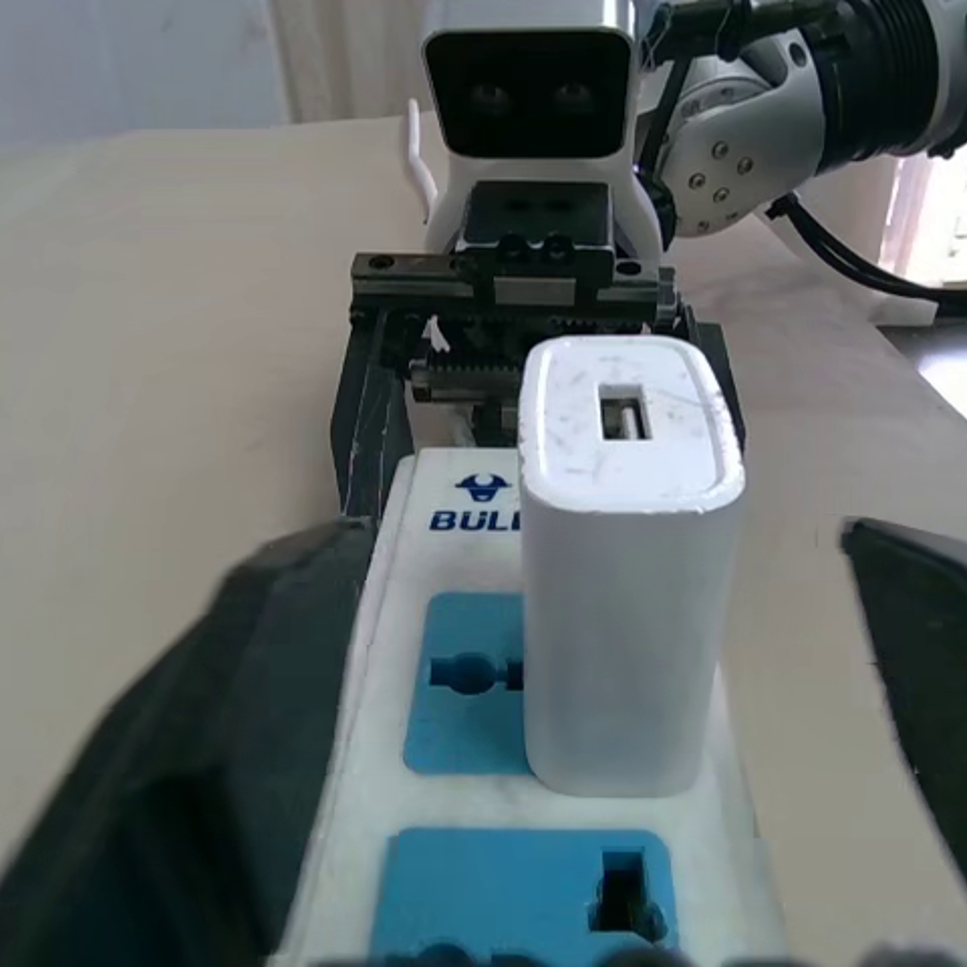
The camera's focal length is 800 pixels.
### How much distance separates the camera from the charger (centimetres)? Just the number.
8.1

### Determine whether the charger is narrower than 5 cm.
Yes.

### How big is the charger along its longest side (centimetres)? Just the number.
5.9

